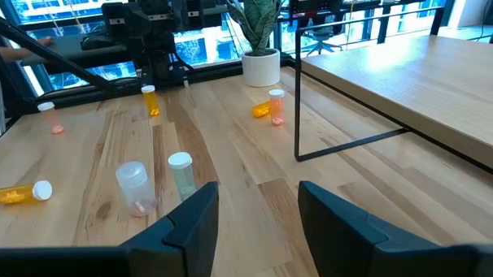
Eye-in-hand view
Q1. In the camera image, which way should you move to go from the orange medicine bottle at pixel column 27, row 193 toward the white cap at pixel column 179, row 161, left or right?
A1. right

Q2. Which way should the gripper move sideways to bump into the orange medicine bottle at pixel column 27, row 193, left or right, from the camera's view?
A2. left

